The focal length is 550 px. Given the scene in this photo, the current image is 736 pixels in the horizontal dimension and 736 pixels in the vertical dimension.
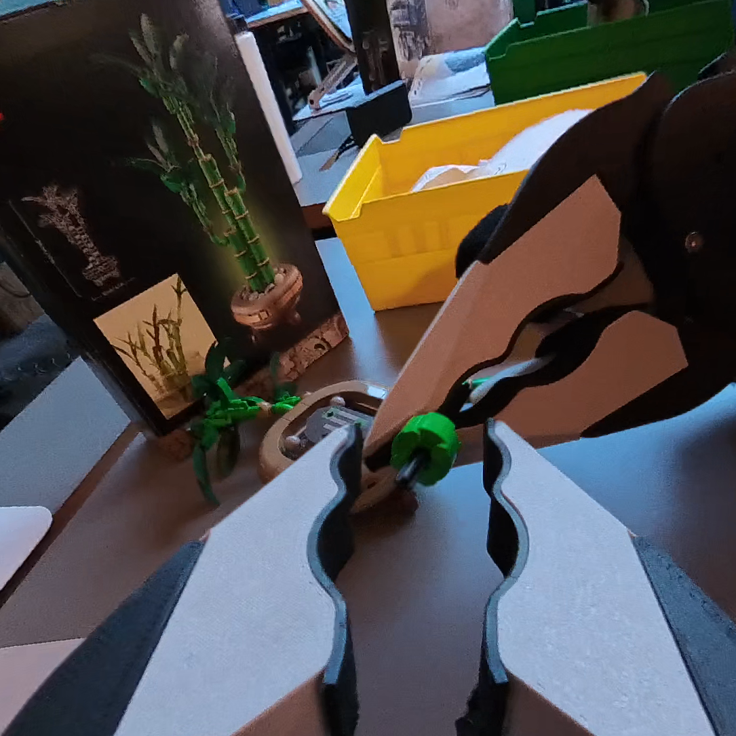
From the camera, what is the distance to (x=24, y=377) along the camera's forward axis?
253.9cm

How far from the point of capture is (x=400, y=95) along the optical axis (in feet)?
3.40

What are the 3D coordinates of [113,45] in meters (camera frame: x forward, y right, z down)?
(0.376, -0.140, -0.174)

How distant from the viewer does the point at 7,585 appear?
38.4cm

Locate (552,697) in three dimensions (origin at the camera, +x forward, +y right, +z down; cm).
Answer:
(5.8, 2.3, 4.1)

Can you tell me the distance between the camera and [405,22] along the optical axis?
4.039 ft

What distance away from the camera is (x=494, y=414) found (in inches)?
6.08

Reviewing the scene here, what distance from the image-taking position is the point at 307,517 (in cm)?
9.7

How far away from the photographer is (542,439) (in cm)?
15.9

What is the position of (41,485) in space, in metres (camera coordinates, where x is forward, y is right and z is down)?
(0.472, -0.266, 0.105)

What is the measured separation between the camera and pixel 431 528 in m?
0.31

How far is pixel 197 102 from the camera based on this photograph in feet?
1.35
